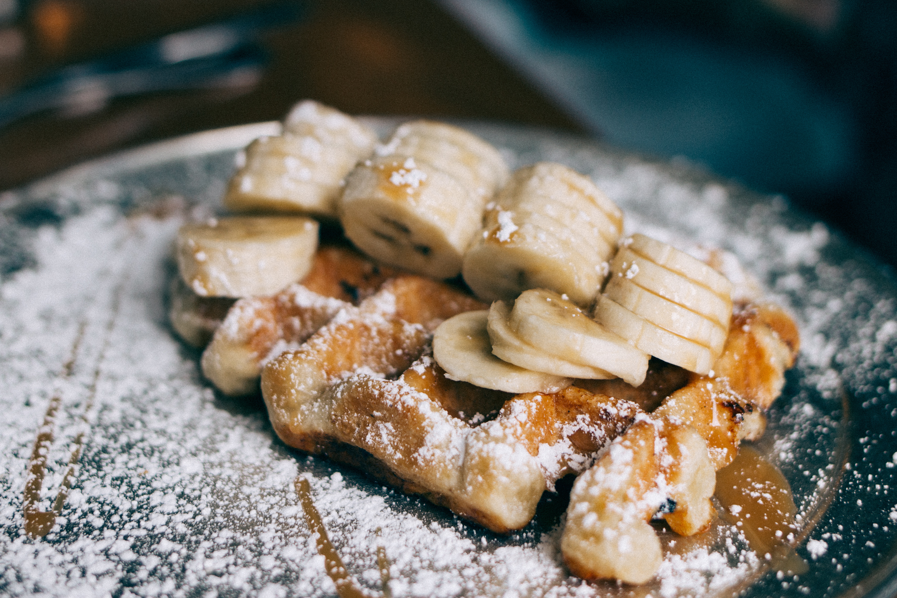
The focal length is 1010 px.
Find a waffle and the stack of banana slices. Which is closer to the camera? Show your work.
Waffle: at (481, 427), depth: about 21.0 cm
Stack of banana slices: at (473, 239), depth: about 23.4 cm
Depths: 21.0 < 23.4
Closer: waffle
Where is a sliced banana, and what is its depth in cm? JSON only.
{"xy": [423, 198], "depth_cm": 22.8}
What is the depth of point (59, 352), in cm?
25.5
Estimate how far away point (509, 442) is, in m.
0.20
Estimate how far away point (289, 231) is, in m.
0.24
